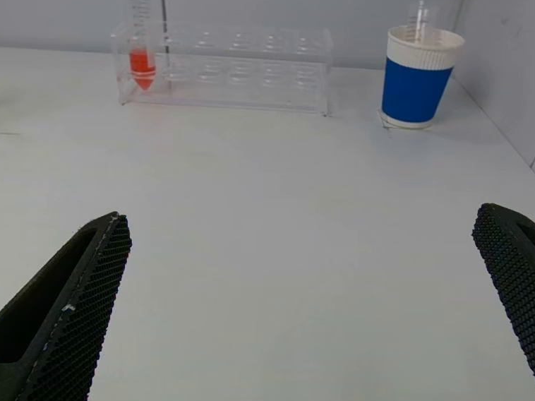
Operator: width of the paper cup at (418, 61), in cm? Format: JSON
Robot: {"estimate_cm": 6.2}
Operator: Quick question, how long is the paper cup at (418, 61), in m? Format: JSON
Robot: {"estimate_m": 0.089}
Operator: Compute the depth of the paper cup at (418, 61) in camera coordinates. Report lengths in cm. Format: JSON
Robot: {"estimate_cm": 45.2}
